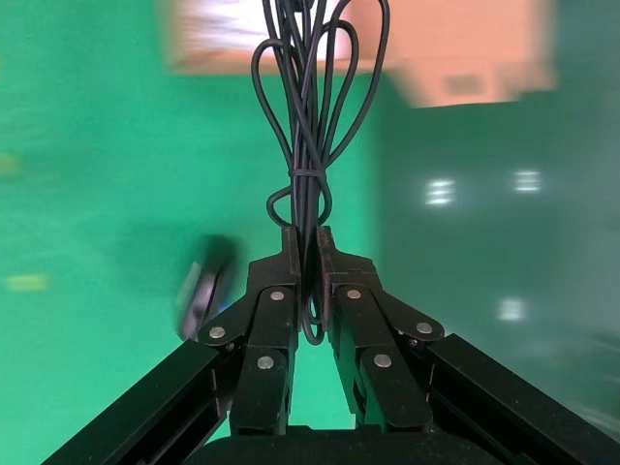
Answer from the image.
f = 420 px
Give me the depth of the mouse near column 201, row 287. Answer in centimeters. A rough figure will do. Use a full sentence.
In camera coordinates, the mouse near column 201, row 287 has a depth of 31 cm.
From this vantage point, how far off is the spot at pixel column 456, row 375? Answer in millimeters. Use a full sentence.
The range from the camera to the spot at pixel column 456, row 375 is 90 mm.
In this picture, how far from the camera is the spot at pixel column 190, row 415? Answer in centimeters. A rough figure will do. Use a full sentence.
The spot at pixel column 190, row 415 is at a depth of 9 cm.
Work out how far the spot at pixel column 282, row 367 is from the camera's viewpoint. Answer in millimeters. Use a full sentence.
From the lens, the spot at pixel column 282, row 367 is about 88 mm away.
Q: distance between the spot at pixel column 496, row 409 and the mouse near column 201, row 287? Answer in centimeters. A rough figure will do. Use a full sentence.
distance from the spot at pixel column 496, row 409 to the mouse near column 201, row 287 is roughly 25 cm
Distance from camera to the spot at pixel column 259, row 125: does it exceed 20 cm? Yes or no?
yes
